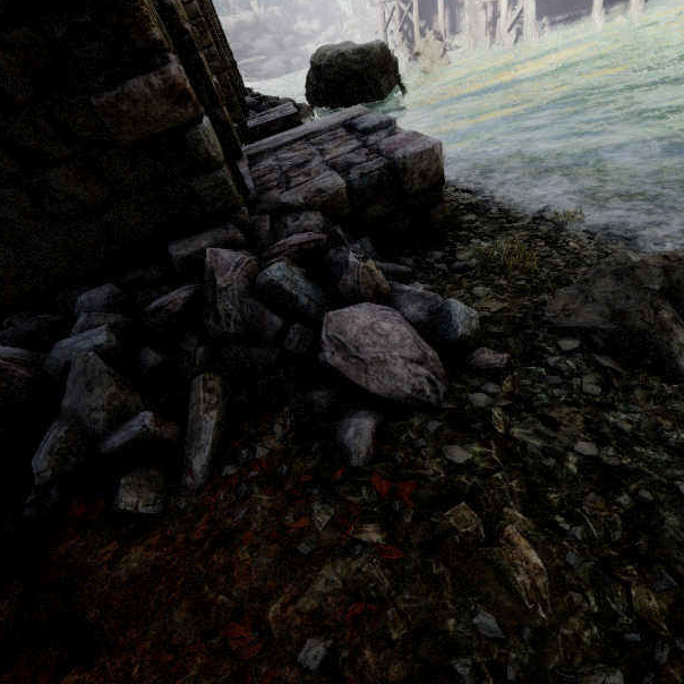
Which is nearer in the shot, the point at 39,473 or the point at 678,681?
the point at 678,681

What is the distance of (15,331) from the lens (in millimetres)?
2789

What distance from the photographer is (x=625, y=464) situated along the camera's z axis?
75.9 inches

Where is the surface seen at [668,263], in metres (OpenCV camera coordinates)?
(2.48, -0.59, 2.71)

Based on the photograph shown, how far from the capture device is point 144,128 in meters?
3.05

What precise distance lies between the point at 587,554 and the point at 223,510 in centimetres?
177

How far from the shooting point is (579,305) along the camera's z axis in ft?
10.3

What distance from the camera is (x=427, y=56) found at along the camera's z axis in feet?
95.1

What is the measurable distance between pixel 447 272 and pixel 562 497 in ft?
8.83

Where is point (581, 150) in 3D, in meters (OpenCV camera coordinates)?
(5.03, -4.02, 7.58)

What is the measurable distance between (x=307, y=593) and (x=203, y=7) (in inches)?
759

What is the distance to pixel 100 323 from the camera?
275cm

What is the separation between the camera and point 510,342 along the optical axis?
9.39 feet

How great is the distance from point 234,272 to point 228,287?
0.50 ft

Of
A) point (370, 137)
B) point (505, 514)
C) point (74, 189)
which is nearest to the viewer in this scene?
point (505, 514)

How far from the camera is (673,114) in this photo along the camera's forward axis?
8.58 meters

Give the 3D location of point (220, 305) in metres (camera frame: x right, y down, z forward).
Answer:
(-0.93, -0.28, 2.82)

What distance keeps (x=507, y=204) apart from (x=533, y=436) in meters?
4.86

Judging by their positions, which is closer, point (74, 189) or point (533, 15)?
point (74, 189)

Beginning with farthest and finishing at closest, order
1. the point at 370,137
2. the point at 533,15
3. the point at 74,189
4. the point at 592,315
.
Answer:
1. the point at 533,15
2. the point at 370,137
3. the point at 74,189
4. the point at 592,315

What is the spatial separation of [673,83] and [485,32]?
20730mm

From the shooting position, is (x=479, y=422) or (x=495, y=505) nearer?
(x=495, y=505)

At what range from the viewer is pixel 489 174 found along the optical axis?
7.37m
